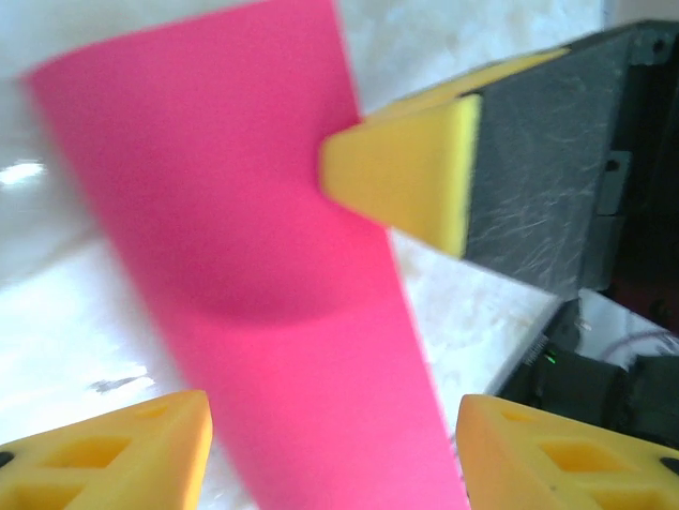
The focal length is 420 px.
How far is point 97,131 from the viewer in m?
0.11

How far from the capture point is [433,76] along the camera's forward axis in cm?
23.5

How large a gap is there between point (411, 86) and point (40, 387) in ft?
0.68

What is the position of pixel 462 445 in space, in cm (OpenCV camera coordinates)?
(2.7, 4.1, 9.1)

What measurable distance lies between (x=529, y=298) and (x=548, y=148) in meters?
0.32

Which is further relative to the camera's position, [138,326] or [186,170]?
[138,326]

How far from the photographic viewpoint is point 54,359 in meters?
0.13

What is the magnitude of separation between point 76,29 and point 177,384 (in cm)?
12.0

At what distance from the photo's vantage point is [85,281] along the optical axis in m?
0.13

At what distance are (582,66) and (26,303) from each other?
151 mm

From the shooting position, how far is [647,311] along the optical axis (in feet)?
0.31

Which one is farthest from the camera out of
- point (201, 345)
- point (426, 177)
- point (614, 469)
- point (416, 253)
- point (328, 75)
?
point (416, 253)

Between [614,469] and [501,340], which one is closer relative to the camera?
[614,469]

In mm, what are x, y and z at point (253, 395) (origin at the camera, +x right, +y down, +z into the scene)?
(-31, 51, 152)

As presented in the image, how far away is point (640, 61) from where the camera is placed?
3.39 inches

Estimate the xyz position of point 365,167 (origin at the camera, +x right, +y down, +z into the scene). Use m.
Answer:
(0.006, -0.021, 0.100)

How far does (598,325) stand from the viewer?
20.62 inches

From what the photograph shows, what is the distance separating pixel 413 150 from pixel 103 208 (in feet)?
0.31

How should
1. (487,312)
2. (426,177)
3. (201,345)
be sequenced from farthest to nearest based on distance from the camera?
(487,312)
(201,345)
(426,177)

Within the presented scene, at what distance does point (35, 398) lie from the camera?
124 millimetres

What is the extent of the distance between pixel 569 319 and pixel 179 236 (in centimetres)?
40.8

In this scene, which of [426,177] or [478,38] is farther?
[478,38]

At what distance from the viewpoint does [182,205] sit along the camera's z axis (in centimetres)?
12.2
